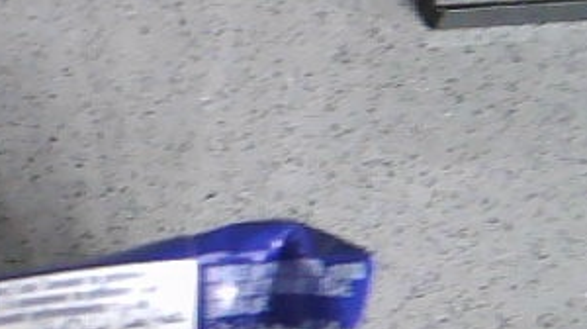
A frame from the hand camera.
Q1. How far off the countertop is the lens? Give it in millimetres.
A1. 347 mm

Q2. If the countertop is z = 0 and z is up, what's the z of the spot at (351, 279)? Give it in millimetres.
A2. 207 mm

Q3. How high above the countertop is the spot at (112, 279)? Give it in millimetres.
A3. 199 mm

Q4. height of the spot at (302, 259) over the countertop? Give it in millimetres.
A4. 202 mm

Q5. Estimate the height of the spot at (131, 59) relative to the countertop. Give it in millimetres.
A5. 0 mm

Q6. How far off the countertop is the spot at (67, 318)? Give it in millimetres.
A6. 199 mm

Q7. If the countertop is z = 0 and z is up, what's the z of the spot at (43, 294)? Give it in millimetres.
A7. 200 mm

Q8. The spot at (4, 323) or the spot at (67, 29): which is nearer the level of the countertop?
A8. the spot at (67, 29)

